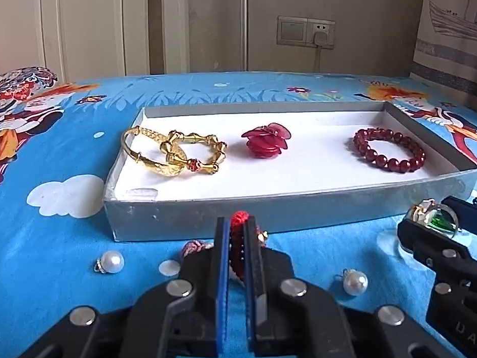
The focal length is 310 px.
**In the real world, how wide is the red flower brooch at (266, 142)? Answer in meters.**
0.032 m

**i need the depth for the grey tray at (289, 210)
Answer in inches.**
7.4 in

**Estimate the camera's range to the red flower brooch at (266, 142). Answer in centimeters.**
27.4 cm

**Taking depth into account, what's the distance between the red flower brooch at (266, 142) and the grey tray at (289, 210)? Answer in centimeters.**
9.7 cm

